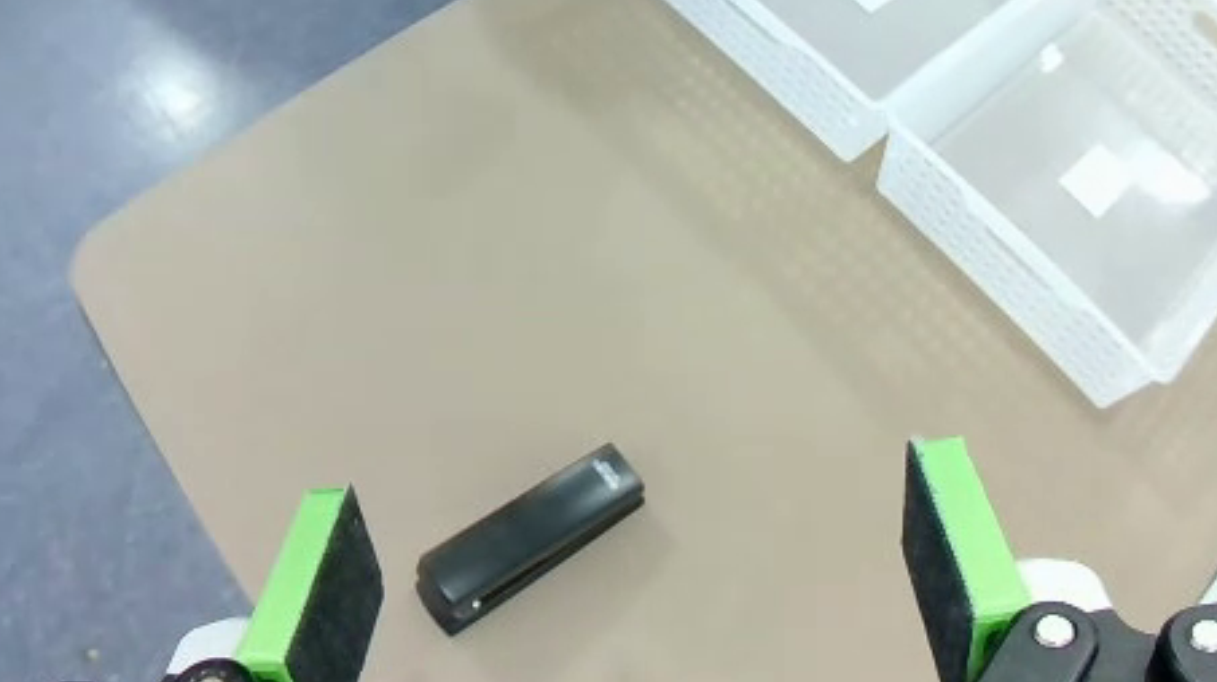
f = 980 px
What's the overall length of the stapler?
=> 11.5 centimeters
